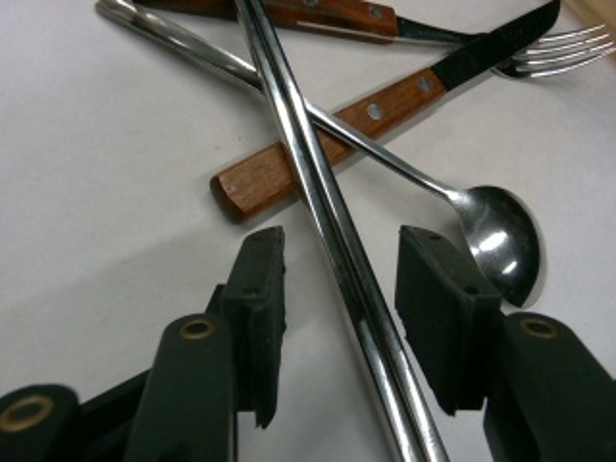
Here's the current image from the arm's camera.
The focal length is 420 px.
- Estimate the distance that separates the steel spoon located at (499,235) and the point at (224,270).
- 9.2 cm
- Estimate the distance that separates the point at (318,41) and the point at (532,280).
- 11.8 cm
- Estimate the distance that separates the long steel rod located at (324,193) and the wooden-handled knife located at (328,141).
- 2.1 cm
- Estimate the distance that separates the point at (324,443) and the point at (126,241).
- 7.9 cm
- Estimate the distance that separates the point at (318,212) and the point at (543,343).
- 7.3 cm
